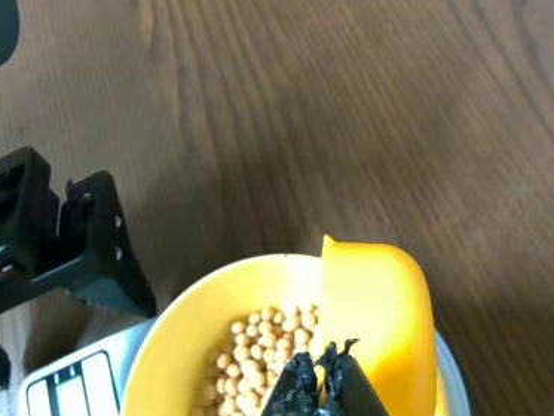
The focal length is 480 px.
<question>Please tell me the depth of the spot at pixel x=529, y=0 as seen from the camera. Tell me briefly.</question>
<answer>Estimated at 31cm.</answer>
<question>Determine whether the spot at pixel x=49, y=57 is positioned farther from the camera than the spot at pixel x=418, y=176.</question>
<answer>yes</answer>
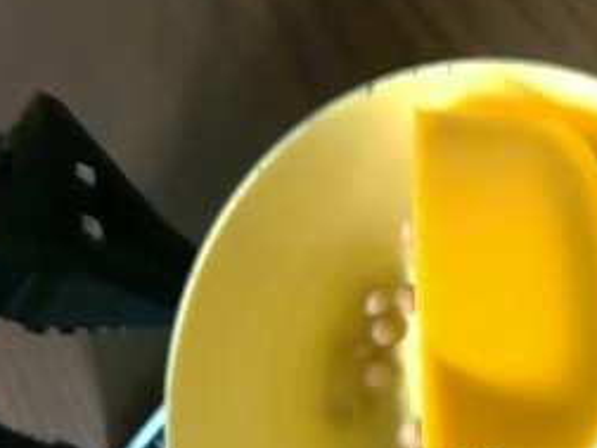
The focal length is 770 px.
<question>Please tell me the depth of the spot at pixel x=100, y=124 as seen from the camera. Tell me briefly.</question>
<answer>Estimated at 31cm.</answer>
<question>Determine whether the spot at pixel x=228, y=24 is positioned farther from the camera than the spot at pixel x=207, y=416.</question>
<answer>yes</answer>
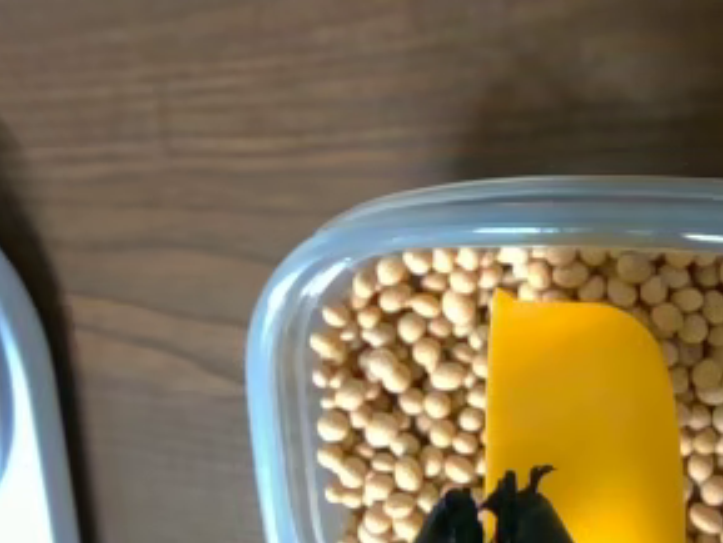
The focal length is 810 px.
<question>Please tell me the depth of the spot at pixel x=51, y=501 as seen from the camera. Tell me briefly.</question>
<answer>Estimated at 33cm.</answer>
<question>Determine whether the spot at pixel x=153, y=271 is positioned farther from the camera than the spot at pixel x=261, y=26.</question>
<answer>yes</answer>
